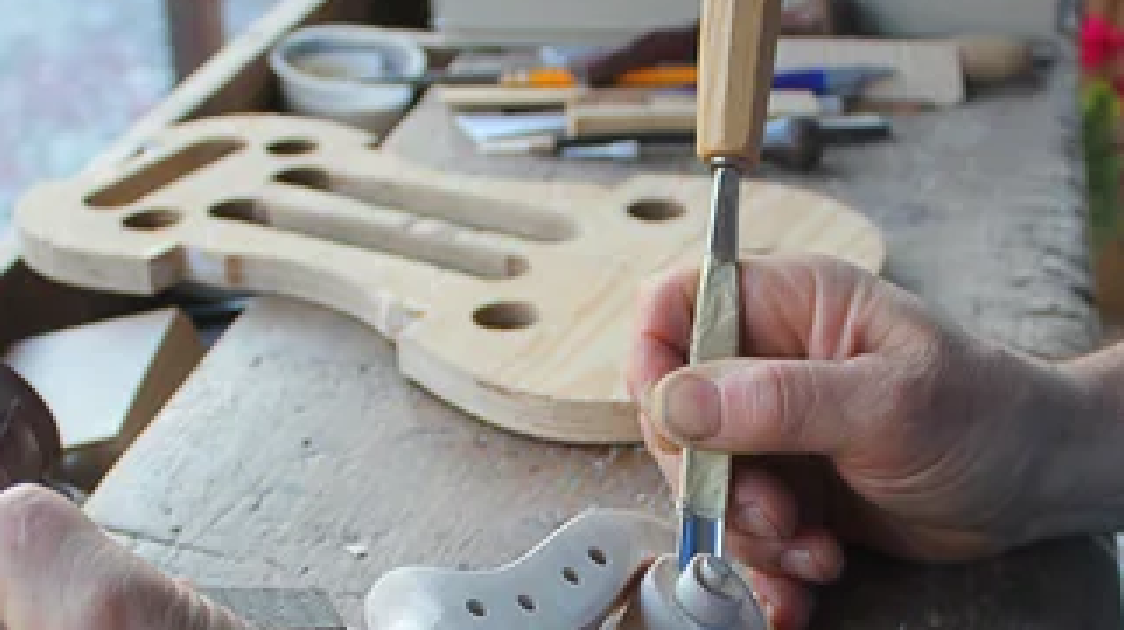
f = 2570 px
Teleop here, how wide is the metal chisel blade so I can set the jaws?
0.5 in.
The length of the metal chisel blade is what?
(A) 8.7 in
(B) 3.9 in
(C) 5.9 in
(B)
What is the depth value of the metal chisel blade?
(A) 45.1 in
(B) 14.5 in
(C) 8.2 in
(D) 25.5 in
(D)
